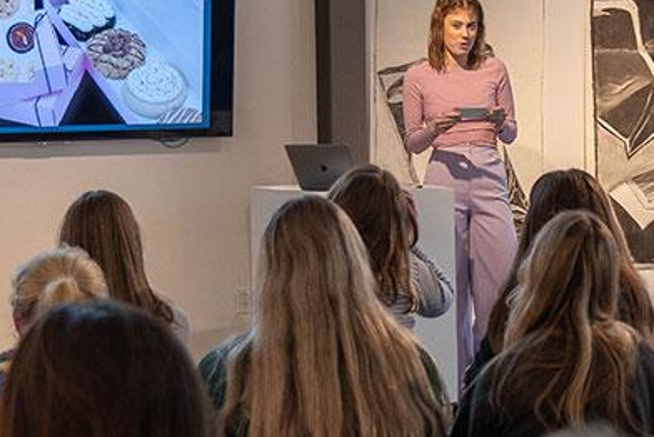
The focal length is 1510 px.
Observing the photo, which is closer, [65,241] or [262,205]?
[65,241]

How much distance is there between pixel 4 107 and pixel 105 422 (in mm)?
5291

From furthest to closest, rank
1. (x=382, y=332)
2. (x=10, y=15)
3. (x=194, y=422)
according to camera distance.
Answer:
(x=10, y=15), (x=382, y=332), (x=194, y=422)

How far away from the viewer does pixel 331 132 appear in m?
7.19

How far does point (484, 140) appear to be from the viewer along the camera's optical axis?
6686mm

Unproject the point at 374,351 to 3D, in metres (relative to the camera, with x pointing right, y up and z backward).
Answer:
(0.09, -0.24, -2.76)

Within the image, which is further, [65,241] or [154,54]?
[154,54]

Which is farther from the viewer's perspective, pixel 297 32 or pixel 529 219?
pixel 297 32

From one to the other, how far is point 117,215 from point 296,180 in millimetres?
3159

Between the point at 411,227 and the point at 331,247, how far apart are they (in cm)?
139

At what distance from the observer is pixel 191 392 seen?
1.53m

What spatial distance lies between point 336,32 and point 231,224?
3.38ft

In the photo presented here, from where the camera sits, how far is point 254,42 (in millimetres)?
7160

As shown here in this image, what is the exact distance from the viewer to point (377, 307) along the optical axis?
2822 mm

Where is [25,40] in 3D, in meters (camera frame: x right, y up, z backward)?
(-1.32, 0.78, -6.58)

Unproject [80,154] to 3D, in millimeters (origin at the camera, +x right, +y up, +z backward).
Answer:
(-1120, 292, -6841)

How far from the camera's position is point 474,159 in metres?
6.67

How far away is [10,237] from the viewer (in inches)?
265

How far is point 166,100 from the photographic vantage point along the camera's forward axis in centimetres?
688

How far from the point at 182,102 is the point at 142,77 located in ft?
0.73

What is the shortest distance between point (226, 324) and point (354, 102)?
1218 mm

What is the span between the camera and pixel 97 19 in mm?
6699

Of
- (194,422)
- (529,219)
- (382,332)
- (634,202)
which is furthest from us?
(634,202)
